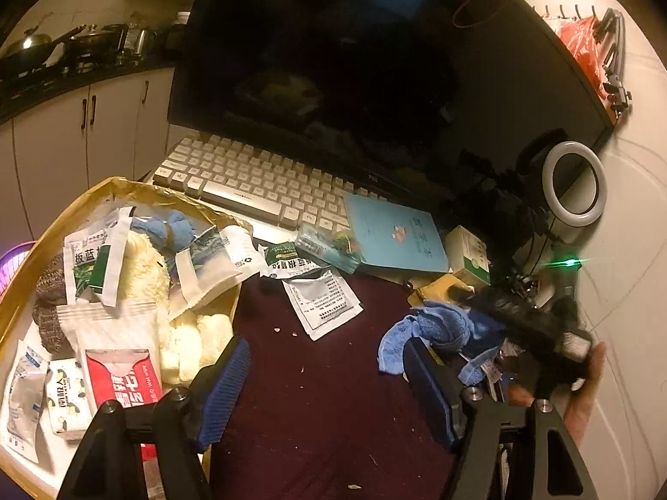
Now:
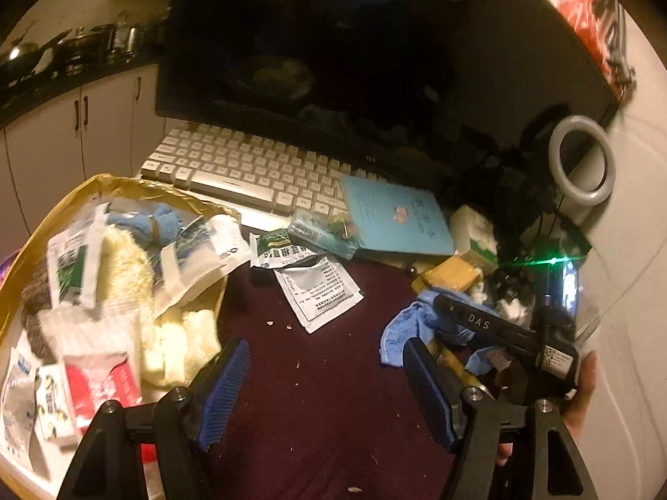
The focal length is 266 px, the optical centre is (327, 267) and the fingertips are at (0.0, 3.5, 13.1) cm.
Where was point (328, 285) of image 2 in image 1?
[331, 297]
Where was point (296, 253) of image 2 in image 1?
[302, 265]
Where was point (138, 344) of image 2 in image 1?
[156, 343]
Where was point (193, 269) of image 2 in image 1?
[209, 276]
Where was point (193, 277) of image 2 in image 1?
[210, 283]
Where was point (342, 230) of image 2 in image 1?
[346, 245]
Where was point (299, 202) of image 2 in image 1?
[305, 217]
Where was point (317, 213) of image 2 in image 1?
[322, 228]
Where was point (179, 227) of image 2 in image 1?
[192, 235]
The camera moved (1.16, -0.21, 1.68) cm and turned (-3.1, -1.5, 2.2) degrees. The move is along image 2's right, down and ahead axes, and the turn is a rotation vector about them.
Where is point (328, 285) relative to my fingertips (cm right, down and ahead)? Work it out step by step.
Same point in image 1: (331, 297)
Lens distortion: small
With the camera's turn undone = (331, 297) rotated by (3.1, 1.5, -2.2) degrees = (339, 282)
Shift in x = 339 − 328 = 11 px
Pixels from centre = 339 − 327 = 12 px
Depth = (focal length × move right − pixels from centre × move ahead) / shift = (266 × 1.16 − 12 × 1.68) / 11 = (308.56 − 20.16) / 11 = 288.4 / 11 = 26.2 cm
Right of the camera = (x − centre x) × depth / focal length = (328 − 327) × 26.2 / 266 = 0.1 cm
Down from the camera = (y − centre y) × depth / focal length = (285 − 267) × 26.2 / 266 = 1.8 cm
Offset = (right, down, depth) − fingertips = (0.1, 1.8, 26.2) − (0.0, 3.5, 13.1) = (0.1, -1.7, 13.1) cm
Is that point where the fingertips would close? no
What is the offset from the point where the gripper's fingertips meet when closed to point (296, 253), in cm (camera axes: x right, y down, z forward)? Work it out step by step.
Same point in image 1: (302, 265)
Lens distortion: small
With the camera's turn undone = (302, 265) rotated by (3.1, 1.5, -2.2) degrees = (309, 251)
Shift in x = 309 − 296 = 13 px
Pixels from centre = 309 − 327 = -18 px
Depth = (focal length × move right − pixels from centre × move ahead) / shift = (266 × 1.16 − (-18) × 1.68) / 13 = (308.56 − (-30.24)) / 13 = 338.8 / 13 = 26.1 cm
Right of the camera = (x − centre x) × depth / focal length = (296 − 327) × 26.1 / 266 = -3.0 cm
Down from the camera = (y − centre y) × depth / focal length = (253 − 267) × 26.1 / 266 = -1.4 cm
Offset = (right, down, depth) − fingertips = (-3.0, -1.4, 26.1) − (0.0, 3.5, 13.1) = (-3.0, -4.9, 13.0) cm
Is that point where the fingertips would close? no
